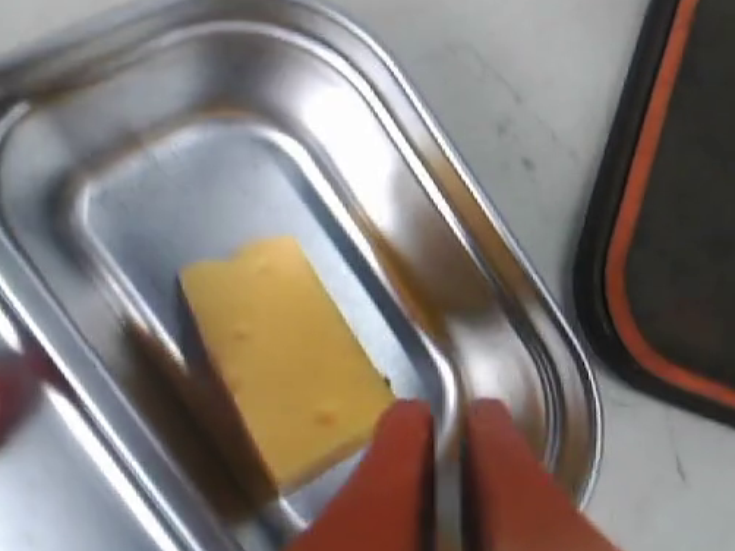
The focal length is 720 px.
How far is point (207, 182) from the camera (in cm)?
20.3
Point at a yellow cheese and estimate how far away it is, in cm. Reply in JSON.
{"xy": [311, 396], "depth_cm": 16.9}
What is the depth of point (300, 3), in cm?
15.6
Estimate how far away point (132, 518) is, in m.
0.186
